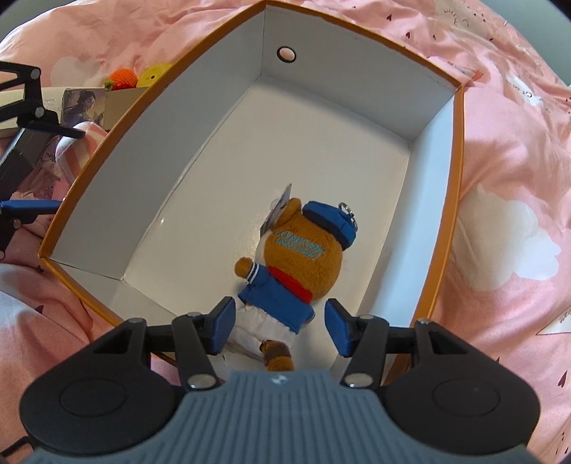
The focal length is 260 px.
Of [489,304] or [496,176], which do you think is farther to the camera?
[496,176]

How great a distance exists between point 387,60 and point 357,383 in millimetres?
272

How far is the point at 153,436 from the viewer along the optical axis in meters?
0.035

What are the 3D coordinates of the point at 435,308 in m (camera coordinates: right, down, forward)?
(0.136, 0.059, 0.201)

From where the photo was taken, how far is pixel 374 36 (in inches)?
7.29

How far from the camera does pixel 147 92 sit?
147 millimetres

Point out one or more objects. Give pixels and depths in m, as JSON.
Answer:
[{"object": "orange knitted toy", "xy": [122, 77], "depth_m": 0.246}, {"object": "orange box", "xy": [444, 250], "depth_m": 0.135}, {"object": "yellow toy", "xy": [154, 73], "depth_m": 0.264}, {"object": "brown bear plush", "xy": [303, 257], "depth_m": 0.182}, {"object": "photo card", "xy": [82, 107], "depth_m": 0.212}]

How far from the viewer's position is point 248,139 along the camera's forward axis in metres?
0.274

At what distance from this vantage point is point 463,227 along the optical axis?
20.3cm

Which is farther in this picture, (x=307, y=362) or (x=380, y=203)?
(x=380, y=203)

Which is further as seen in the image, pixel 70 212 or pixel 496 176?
pixel 496 176

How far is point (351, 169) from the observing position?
0.900 ft

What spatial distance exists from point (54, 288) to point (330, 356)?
0.263m

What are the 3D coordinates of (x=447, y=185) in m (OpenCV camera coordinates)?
(0.115, -0.038, 0.156)

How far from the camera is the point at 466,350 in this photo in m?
0.060

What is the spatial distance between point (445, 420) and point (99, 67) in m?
0.446

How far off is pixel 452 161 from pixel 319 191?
136 millimetres

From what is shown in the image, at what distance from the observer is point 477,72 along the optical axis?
0.335m
